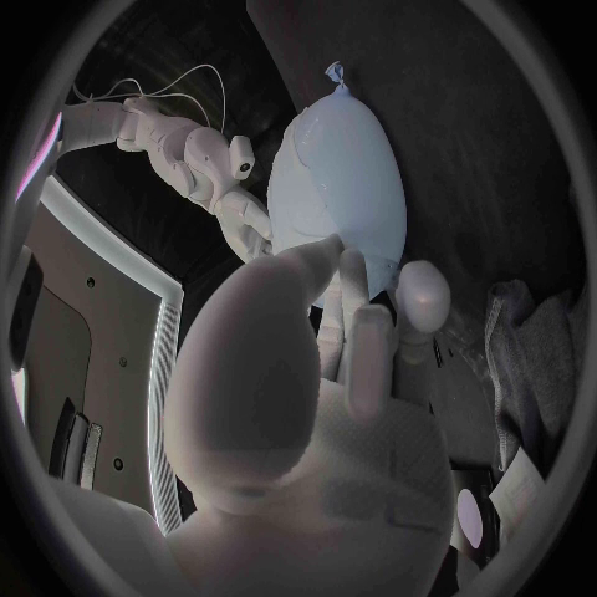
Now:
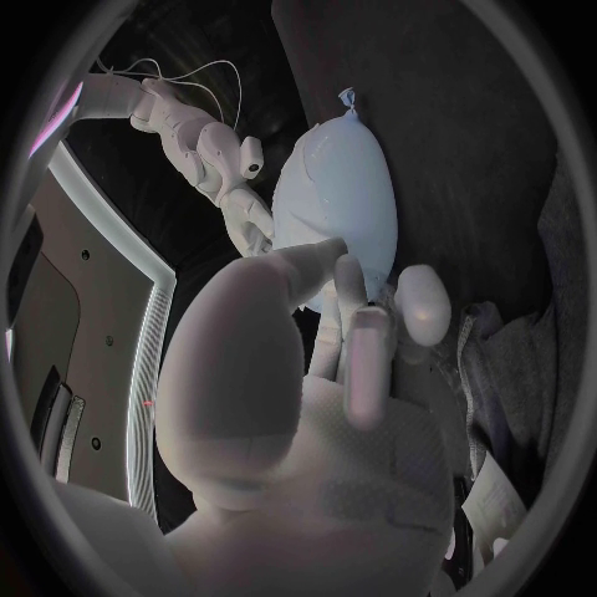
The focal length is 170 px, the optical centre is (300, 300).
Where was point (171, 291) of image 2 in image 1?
[179, 304]
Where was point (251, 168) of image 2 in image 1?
[242, 168]
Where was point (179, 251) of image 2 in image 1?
[183, 264]
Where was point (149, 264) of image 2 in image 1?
[155, 280]
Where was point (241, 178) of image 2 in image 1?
[233, 180]
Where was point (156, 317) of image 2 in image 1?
[167, 333]
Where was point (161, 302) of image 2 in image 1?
[170, 317]
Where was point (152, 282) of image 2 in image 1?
[159, 298]
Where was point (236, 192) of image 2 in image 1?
[229, 195]
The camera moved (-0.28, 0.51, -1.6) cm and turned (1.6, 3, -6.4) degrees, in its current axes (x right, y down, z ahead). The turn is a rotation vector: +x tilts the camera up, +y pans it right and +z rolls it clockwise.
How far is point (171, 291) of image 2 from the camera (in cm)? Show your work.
In image 1: (179, 304)
Lens distortion: too large to triangulate
Depth ≈ 138.2 cm
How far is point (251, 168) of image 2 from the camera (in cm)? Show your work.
In image 1: (242, 168)
Lens distortion: too large to triangulate
Depth ≈ 23.0 cm
